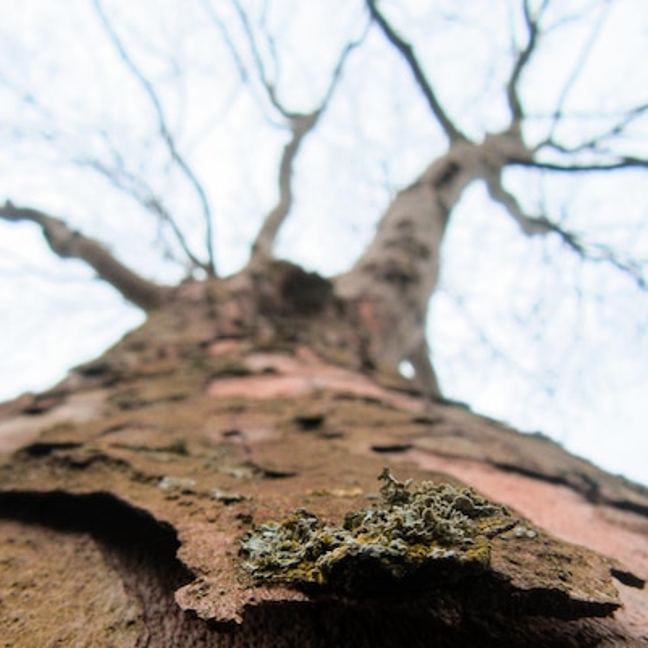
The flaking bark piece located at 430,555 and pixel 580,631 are 3 cm apart.
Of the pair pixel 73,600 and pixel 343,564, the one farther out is pixel 73,600.
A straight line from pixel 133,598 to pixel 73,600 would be 1 cm long.
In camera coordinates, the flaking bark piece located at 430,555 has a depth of 10 cm.
